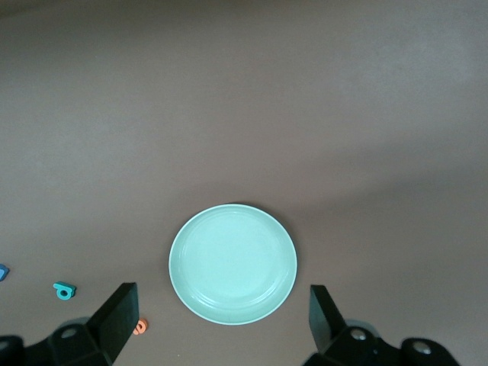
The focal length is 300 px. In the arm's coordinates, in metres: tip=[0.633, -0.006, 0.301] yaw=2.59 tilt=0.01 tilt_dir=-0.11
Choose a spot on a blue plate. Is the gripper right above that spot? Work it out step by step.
Blue plate: pixel (232, 255)
Where the gripper would land: (238, 199)
Error right in the picture ~ -0.012 m
Error up in the picture ~ -0.092 m
Picture right, in the arm's axes = (cos(yaw), sin(yaw)) = (cos(2.59), sin(2.59)) = (-0.852, 0.524)
Picture up, in the arm's axes = (-sin(yaw), cos(yaw)) = (-0.524, -0.852)
Move = error right * picture right + error up * picture up = -0.012 * (-0.852, 0.524) + (-0.092) * (-0.524, -0.852) = (0.058, 0.072) m
Goal = tip + move = (0.633, -0.006) + (0.058, 0.072) = (0.691, 0.066) m
Distance to move = sqrt(0.058**2 + 0.072**2) = 0.092 m
Lined up (within 0.02 m)? 0.092 >= 0.02, so no
